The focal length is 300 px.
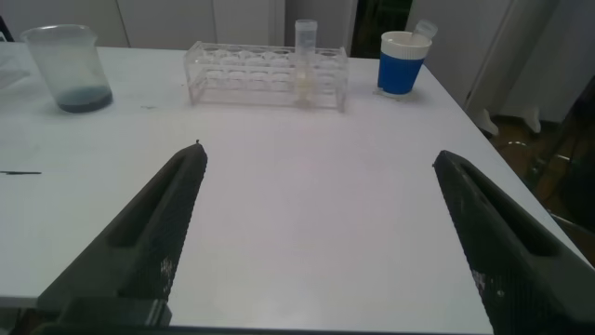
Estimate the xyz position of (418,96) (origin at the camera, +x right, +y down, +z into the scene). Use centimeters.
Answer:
(21.3, -12.8, 51.9)

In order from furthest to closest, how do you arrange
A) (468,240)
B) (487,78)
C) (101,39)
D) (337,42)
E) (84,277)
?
(487,78) > (101,39) > (337,42) > (468,240) > (84,277)

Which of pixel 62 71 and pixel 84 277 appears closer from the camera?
pixel 84 277

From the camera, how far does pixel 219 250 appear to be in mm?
264

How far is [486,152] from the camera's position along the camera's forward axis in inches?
15.48

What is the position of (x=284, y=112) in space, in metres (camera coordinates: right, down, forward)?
(-0.017, -0.089, 0.459)

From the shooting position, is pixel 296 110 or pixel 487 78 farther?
pixel 487 78

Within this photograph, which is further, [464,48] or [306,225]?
[464,48]

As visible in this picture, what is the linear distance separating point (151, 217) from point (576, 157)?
1806 millimetres

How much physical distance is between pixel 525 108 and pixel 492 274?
217.3cm

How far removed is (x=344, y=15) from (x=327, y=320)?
1.137 m

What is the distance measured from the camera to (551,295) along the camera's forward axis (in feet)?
0.209

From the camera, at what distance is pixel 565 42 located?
4.960 ft

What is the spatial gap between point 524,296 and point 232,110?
0.431 meters

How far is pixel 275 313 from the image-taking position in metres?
0.223

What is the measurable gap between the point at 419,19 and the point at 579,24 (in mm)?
803

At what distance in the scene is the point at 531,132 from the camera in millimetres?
1726

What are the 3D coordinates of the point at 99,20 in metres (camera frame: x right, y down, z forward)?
(-0.830, -0.632, 1.261)

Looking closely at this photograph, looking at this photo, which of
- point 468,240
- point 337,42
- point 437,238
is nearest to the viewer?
point 468,240

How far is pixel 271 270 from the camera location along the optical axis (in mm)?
250

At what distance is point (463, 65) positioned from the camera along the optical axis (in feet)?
4.781

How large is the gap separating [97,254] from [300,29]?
0.416 m

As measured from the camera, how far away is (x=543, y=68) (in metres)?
1.619
